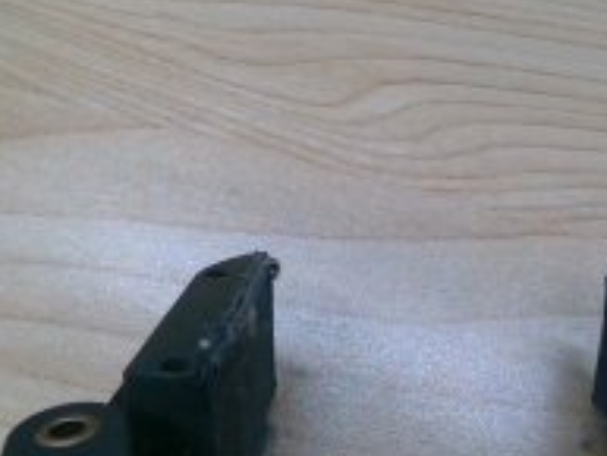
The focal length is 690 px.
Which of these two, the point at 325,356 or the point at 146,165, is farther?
the point at 146,165

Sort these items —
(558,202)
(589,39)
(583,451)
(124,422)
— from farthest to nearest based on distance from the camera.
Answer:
(589,39)
(558,202)
(583,451)
(124,422)

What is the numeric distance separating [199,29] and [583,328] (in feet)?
0.337

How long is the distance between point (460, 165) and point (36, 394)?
0.084 meters

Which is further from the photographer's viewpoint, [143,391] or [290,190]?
[290,190]

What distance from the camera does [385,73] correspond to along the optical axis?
5.71 inches

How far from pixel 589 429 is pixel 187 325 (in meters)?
0.065

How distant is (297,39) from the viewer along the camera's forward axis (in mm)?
153

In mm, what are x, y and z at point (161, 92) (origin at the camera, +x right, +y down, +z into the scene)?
(-28, -27, 146)

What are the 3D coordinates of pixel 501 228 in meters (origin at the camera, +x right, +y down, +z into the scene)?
(0.036, 0.000, 0.121)

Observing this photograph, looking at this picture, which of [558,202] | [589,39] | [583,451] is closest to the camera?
[583,451]

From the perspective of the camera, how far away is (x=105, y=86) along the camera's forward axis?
0.149m

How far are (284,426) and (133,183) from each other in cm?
5.6

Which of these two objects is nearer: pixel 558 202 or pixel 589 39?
pixel 558 202

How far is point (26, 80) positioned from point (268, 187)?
2.32 inches

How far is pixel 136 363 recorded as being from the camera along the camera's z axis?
0.070 metres

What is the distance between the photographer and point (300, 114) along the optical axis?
140mm

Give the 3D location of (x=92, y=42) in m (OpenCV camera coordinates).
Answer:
(-0.044, -0.039, 0.157)

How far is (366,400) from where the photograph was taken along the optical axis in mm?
106

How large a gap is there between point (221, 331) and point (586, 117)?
9.5 cm

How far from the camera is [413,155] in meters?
0.132

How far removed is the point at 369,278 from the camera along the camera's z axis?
118mm

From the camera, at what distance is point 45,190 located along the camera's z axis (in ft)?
0.441
